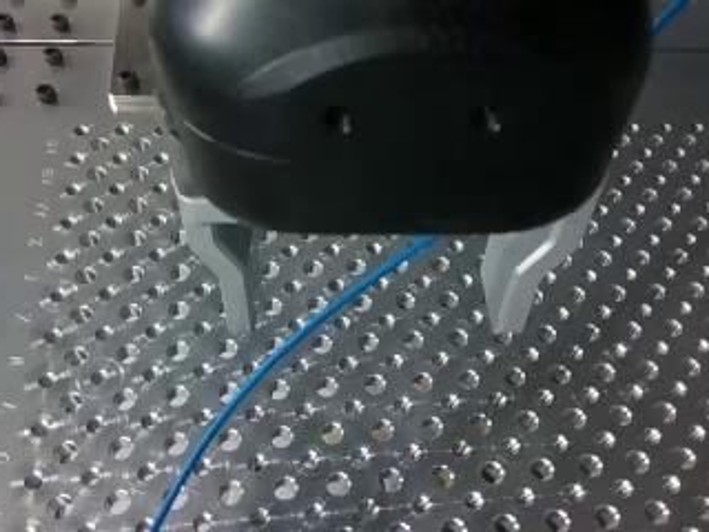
depth of point (450, 335) - 29.7 centimeters
depth at point (608, 455) - 27.2 centimeters
point (320, 453) depth - 25.7 centimeters
